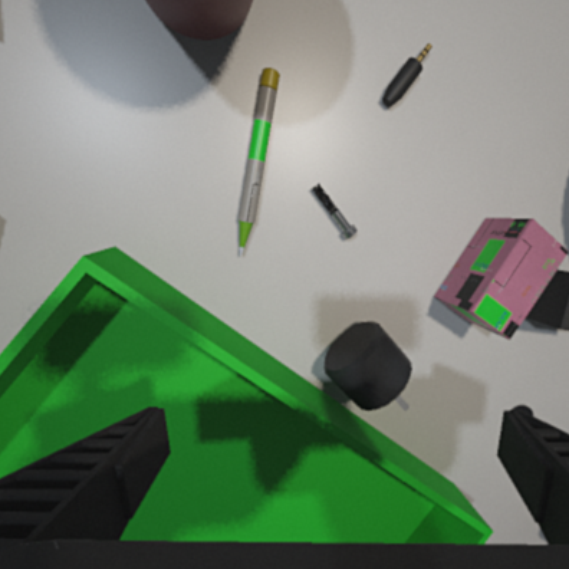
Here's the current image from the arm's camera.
What's the camera depth reading for the pen at 257,153 in metres? about 0.195 metres
What is the distance between the pen at 257,153 and the tray at 213,424, measured point to point in metres? about 0.156 metres
So how far is the plug at 368,367 from the bolt at 335,213 in metres? about 0.087 metres
Work out how far the tray at 213,424 is from the camera's viewpoint. I need it in metres. about 0.226 metres
